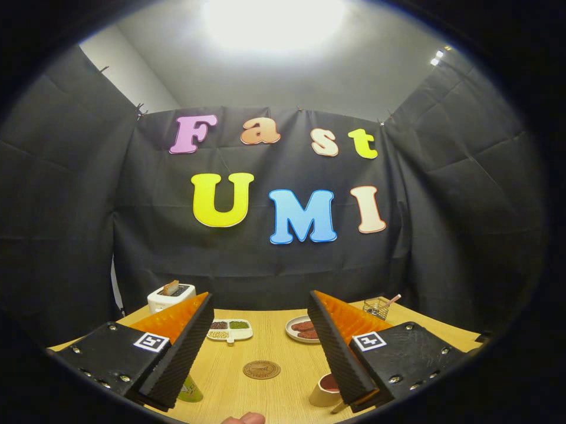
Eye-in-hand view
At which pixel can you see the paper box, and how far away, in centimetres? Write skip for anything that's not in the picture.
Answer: skip
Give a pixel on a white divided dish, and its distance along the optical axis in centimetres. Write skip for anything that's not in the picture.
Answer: (x=230, y=330), 48.6 cm
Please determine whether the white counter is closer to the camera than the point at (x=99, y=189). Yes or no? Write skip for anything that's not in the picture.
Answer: skip
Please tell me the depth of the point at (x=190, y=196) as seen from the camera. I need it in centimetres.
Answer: roughly 80.7 cm
